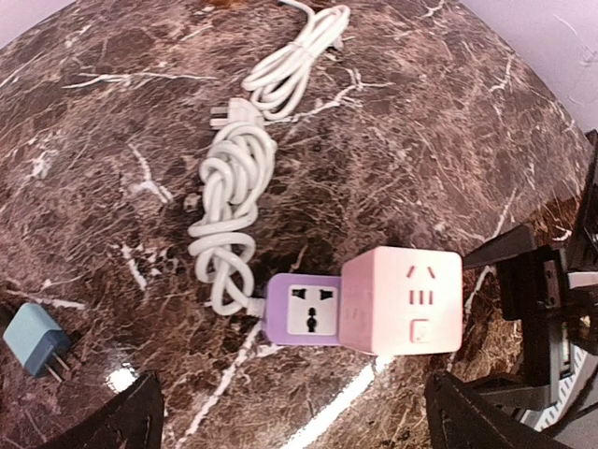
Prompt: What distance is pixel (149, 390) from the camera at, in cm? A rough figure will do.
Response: It's about 8 centimeters away.

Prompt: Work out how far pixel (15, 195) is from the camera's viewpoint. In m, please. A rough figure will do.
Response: 0.22 meters, roughly.

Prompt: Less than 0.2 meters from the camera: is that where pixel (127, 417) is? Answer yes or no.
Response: Yes

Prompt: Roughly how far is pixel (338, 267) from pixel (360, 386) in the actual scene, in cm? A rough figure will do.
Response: It's about 10 centimeters.

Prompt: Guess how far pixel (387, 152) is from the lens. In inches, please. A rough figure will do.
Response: It's about 12 inches away.

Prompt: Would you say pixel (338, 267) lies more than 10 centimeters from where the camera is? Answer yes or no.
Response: Yes

